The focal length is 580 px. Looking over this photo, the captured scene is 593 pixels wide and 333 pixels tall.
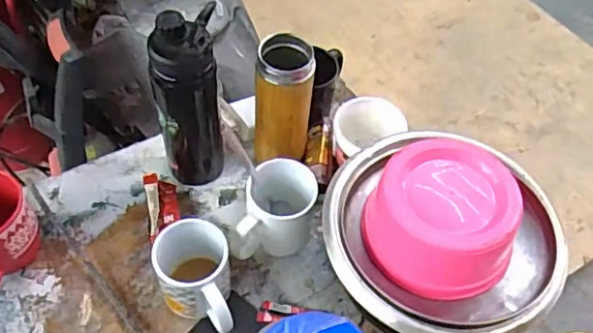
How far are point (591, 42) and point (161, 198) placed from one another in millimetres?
1963

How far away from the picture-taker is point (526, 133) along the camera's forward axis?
182.5 centimetres

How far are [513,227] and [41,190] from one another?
0.579m

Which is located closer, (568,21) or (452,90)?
(452,90)

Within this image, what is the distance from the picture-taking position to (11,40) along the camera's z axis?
103.5 centimetres

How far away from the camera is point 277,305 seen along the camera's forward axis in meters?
0.674

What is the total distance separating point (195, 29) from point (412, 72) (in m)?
1.445

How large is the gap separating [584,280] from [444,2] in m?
1.152

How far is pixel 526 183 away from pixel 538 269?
0.334 ft

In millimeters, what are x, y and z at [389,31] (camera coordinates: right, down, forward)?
(334, -488, 2093)

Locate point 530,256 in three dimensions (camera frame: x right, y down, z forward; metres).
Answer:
(0.249, 0.095, 0.617)

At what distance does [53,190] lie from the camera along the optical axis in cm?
76.2

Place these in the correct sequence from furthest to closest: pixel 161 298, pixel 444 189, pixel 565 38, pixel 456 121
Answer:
pixel 565 38 → pixel 456 121 → pixel 161 298 → pixel 444 189

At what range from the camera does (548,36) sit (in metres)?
2.140

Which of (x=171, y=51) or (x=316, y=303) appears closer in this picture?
(x=171, y=51)

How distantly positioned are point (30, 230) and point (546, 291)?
56.3 centimetres

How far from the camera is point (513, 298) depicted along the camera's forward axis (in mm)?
592

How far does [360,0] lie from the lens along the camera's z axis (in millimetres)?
2211

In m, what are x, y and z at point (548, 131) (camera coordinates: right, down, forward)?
(0.795, -0.111, 1.826)

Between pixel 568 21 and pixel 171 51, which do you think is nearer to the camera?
pixel 171 51

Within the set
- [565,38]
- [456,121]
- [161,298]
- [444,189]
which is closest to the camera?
[444,189]

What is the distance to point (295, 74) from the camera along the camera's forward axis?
0.662 m

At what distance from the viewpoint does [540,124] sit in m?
1.844
